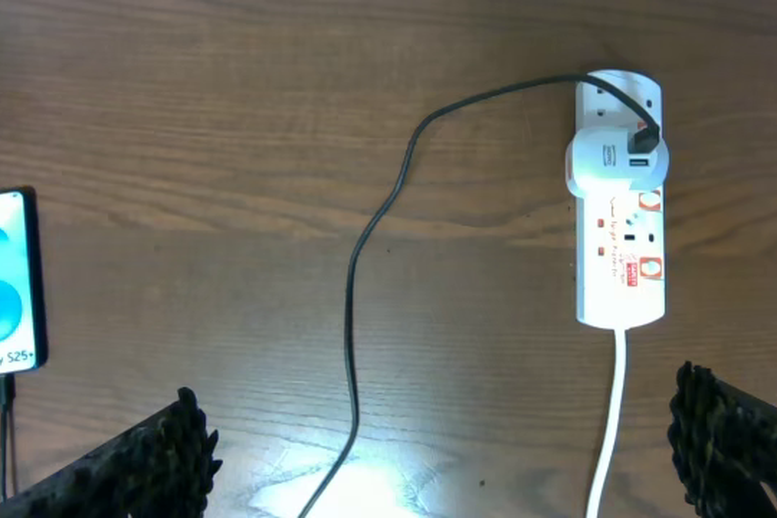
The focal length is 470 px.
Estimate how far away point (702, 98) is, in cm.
39.1
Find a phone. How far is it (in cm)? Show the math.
Pixel: (6, 275)
Edge pixels: (8, 190), (8, 371)
Size in pixels = 371 - 190 = 181 px
True size ≈ 15.5 cm
Distance = focal length * true size / size in pixels = 470 * 15.5 / 181 = 40.2 cm
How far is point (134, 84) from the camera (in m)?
0.41
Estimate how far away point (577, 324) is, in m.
0.38
